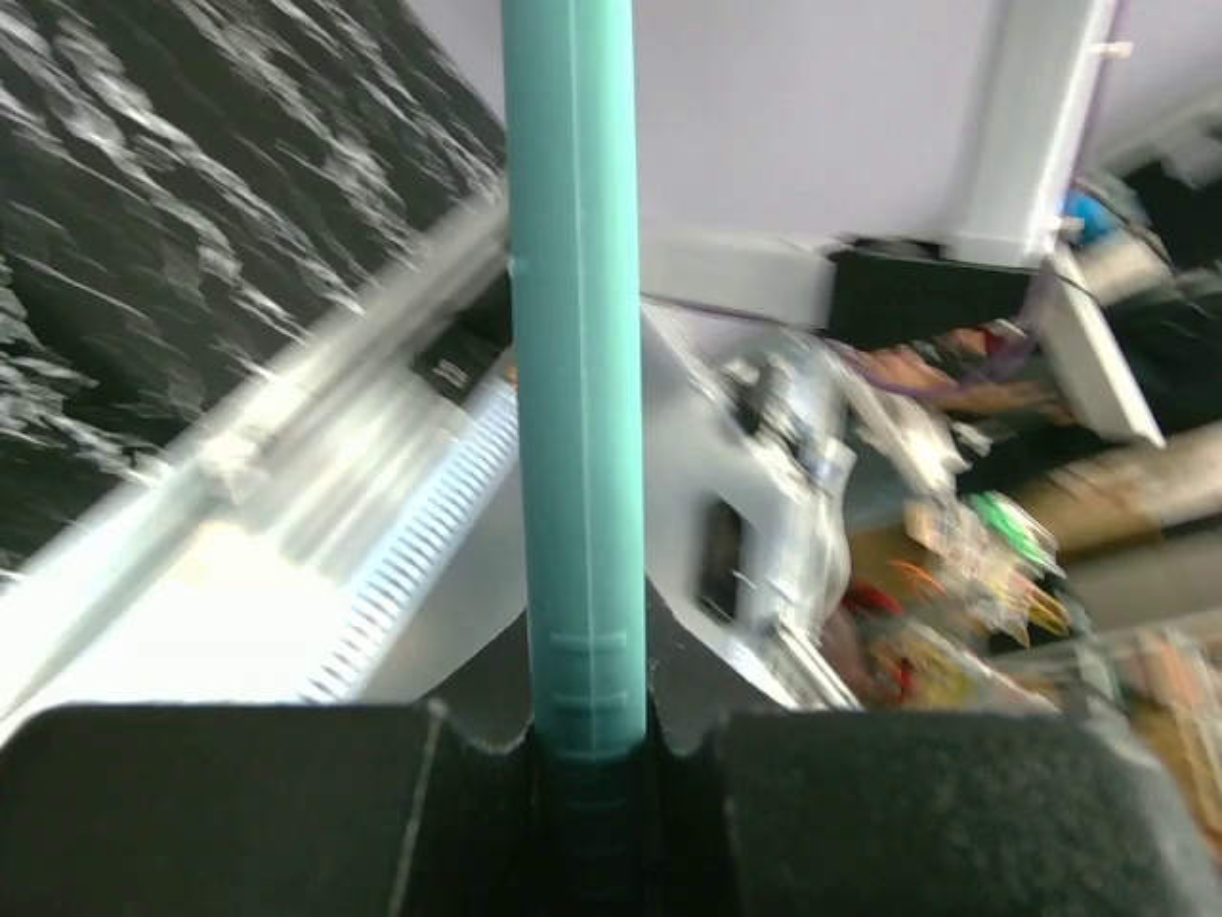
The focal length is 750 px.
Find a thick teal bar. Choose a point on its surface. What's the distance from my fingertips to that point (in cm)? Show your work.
Where the fingertips would meet: pixel (604, 562), depth: about 14.9 cm
Thick teal bar: pixel (575, 268), depth: about 6.2 cm
Ahead = object depth - fingertip depth = 6.2 - 14.9 = -8.7 cm
Right of the fingertips: about -0.1 cm
Down from the fingertips: about -3.6 cm
Straight-line distance = sqrt(ahead^2 + right^2 + down^2) = sqrt((-8.7)^2 + (-0.1)^2 + (-3.6)^2) = 9.4 cm
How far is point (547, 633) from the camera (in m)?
0.071
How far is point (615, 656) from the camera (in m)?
0.070
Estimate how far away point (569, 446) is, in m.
0.065
